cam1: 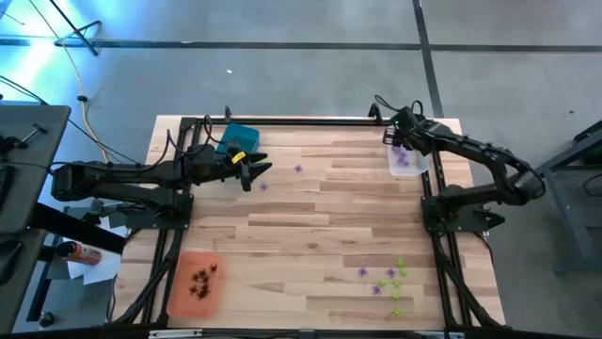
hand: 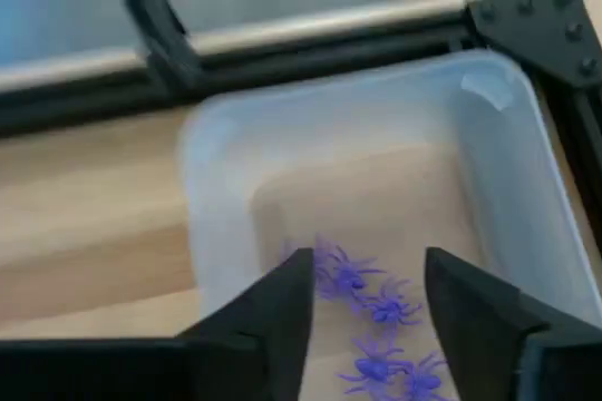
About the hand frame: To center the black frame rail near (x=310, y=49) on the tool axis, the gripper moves 0.027 m to the left and 0.063 m up.
